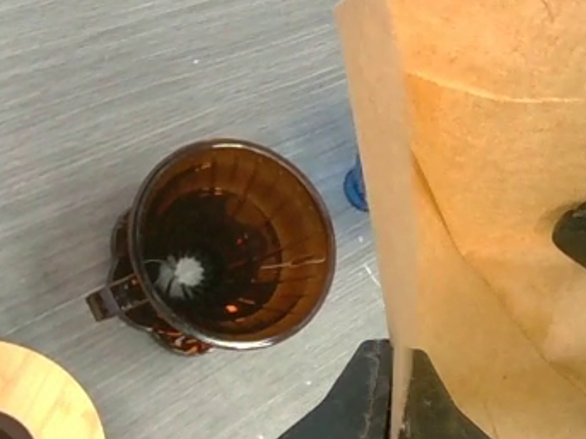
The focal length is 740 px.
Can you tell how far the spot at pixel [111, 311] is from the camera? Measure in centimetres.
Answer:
Roughly 35.4 centimetres.
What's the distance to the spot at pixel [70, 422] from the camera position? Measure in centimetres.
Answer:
Roughly 37.2 centimetres.
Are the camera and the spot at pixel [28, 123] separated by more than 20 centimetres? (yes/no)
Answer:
Yes.
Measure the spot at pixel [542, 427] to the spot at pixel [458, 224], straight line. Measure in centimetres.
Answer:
Roughly 4.6 centimetres.
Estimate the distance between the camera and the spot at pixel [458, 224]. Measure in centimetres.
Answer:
Roughly 13.5 centimetres.
